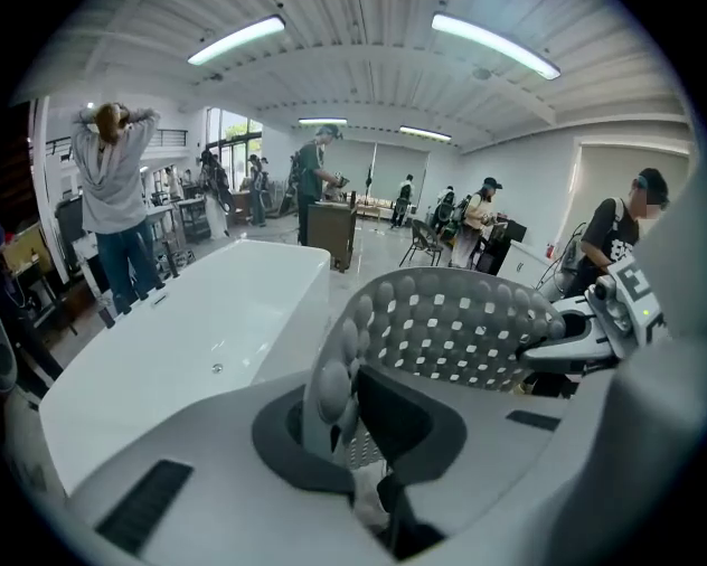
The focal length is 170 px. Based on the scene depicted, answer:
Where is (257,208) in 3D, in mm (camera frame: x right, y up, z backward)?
(-2187, 1703, -3393)

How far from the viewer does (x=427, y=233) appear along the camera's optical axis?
221.2 cm

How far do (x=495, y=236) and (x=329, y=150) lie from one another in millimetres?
5024

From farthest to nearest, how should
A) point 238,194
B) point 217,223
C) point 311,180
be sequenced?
point 238,194 → point 217,223 → point 311,180

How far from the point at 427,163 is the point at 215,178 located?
5.514 meters

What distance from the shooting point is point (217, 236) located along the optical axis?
2.496 m

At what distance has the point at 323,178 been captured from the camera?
5.613ft

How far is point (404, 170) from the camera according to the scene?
181.10 inches

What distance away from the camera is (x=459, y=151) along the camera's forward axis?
3962 mm

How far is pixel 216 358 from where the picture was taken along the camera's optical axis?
2.523ft

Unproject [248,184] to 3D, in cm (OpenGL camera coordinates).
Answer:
(-231.9, 219.7, -308.9)

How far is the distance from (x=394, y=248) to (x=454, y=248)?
1076mm

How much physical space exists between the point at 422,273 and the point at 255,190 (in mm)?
4229

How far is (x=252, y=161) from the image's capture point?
2807 mm

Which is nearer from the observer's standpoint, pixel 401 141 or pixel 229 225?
pixel 229 225

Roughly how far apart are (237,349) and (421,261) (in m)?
2.699

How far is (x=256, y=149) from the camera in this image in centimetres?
392.5

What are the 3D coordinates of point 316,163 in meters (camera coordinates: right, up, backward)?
(-0.408, 1.298, -1.597)

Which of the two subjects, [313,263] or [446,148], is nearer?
[313,263]

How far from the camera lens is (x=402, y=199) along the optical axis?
14.773 feet

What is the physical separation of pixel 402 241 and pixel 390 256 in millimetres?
1135

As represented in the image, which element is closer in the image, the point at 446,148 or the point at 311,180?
the point at 311,180

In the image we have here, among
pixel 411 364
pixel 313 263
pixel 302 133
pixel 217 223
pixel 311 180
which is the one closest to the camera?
pixel 411 364
